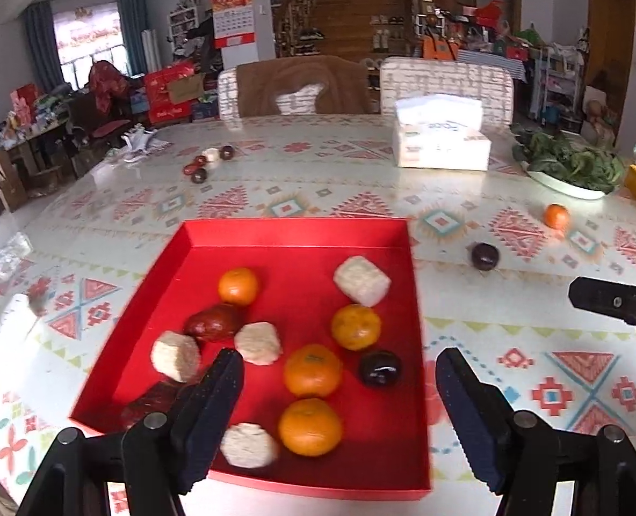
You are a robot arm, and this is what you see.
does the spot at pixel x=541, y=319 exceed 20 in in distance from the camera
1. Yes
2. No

2

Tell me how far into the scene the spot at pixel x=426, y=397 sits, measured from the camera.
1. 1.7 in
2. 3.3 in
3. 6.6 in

3

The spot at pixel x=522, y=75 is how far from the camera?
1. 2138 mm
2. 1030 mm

1

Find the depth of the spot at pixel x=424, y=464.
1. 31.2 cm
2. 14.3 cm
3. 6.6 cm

2

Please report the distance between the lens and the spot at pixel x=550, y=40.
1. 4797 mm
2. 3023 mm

2

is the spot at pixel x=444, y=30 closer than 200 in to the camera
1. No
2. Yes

2

